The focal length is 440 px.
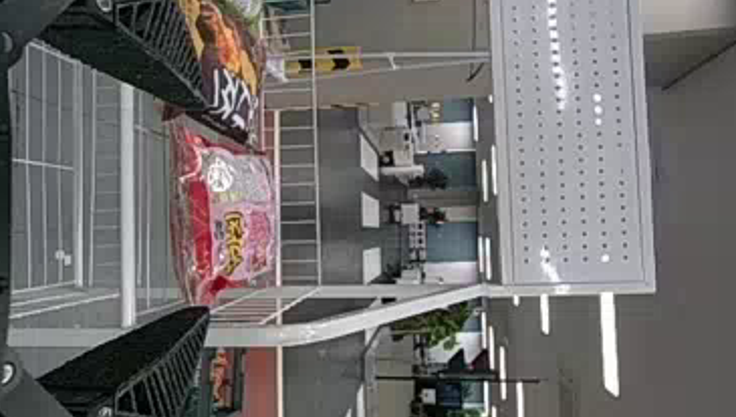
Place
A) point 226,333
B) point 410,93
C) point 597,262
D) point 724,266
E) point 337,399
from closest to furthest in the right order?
point 226,333
point 597,262
point 724,266
point 410,93
point 337,399

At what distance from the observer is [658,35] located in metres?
2.093

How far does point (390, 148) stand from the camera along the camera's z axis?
9240mm

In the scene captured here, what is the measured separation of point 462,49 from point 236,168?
2.064 metres

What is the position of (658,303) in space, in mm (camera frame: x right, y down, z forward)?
(2004, 655, 2957)

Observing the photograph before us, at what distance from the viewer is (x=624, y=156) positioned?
21.88 inches

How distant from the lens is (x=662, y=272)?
2.883 meters

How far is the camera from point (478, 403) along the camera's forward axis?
32.943 ft

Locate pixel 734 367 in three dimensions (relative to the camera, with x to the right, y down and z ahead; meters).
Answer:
(1.892, 0.822, 2.201)

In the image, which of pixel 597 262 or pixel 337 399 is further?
pixel 337 399

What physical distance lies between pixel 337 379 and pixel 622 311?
320.3 centimetres

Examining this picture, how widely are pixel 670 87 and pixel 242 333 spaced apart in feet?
10.620

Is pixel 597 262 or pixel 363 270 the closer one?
pixel 597 262

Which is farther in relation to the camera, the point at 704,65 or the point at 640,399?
the point at 640,399

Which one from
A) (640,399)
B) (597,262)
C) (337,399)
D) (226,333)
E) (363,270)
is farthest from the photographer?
(363,270)

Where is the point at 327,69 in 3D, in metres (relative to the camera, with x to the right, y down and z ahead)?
(-0.222, -0.770, 2.422)

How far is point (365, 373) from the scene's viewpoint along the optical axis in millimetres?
6588

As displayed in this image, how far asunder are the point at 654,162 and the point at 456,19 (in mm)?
1781

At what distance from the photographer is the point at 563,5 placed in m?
0.572

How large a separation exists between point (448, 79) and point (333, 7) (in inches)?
30.74

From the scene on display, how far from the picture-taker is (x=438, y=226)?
1131.8 cm

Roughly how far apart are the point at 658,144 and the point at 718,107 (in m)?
0.646

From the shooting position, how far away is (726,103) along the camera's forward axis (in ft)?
7.217
